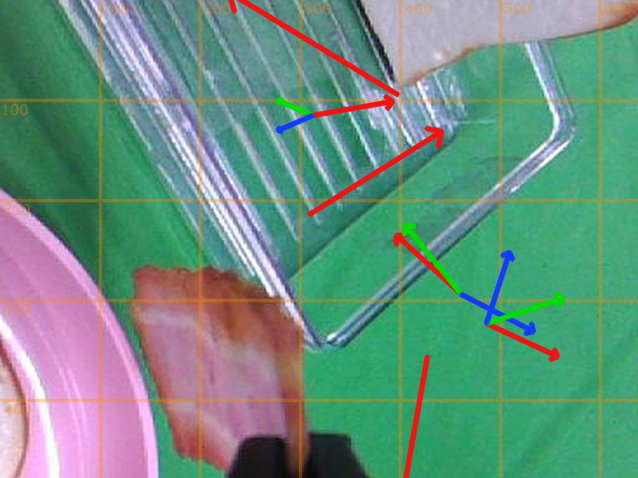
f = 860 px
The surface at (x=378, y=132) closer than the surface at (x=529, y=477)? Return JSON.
{"value": true}
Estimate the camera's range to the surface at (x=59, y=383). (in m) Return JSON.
{"value_m": 0.236}
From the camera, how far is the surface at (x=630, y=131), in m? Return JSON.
{"value_m": 0.406}
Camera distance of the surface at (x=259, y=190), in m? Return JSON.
{"value_m": 0.290}
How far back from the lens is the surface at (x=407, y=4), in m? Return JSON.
{"value_m": 0.295}
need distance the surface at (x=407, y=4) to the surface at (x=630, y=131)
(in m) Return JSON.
{"value_m": 0.162}
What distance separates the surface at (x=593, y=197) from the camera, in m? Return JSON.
{"value_m": 0.393}
